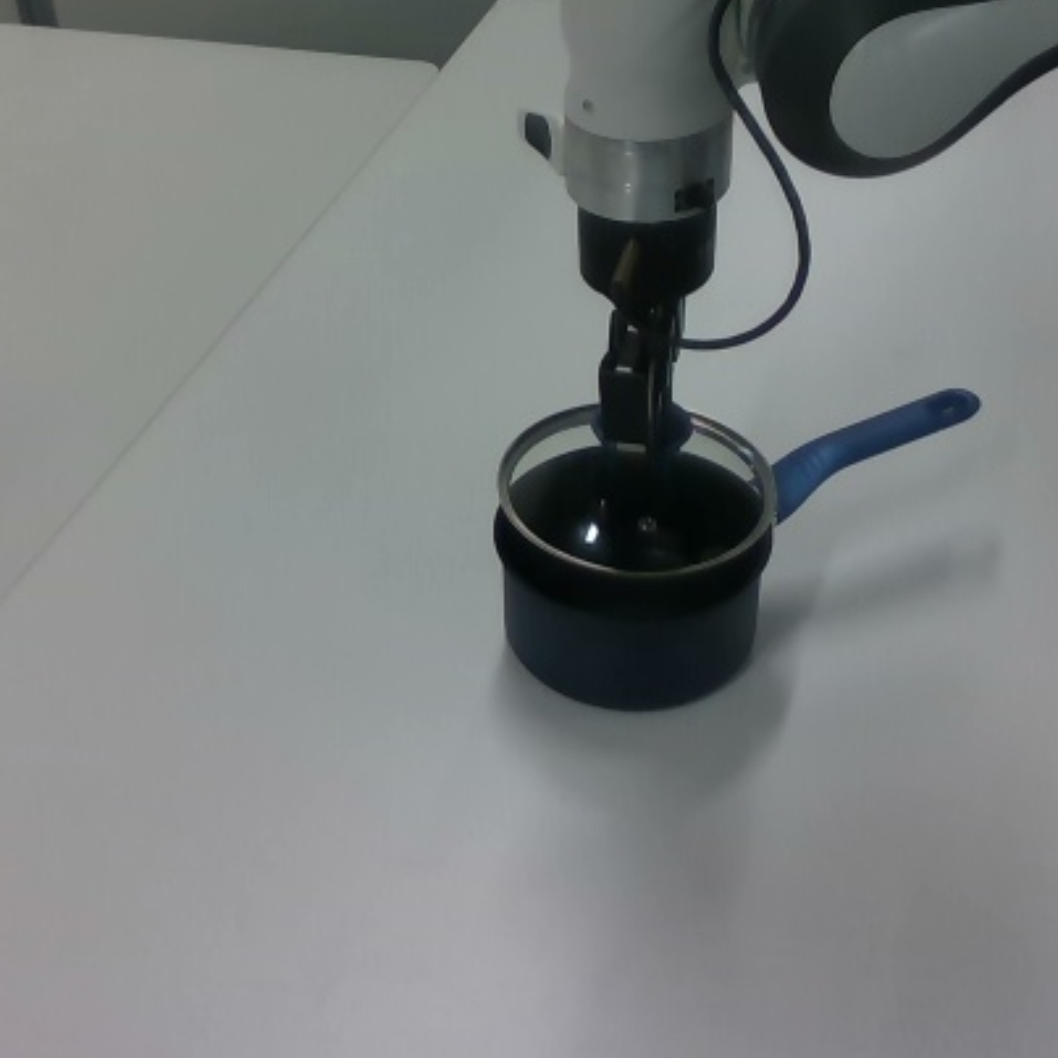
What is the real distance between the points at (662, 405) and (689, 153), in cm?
21.6
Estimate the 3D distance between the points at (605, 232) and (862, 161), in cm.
16.0
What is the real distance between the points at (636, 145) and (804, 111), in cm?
10.7
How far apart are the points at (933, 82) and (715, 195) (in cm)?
15.6
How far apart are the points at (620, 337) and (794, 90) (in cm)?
20.1
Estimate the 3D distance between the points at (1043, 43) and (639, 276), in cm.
23.2
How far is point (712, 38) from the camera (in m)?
0.763
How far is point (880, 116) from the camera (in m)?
0.689
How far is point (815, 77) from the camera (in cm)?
69.0
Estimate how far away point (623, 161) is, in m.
0.797
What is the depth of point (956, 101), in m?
0.692
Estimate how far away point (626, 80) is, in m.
0.774
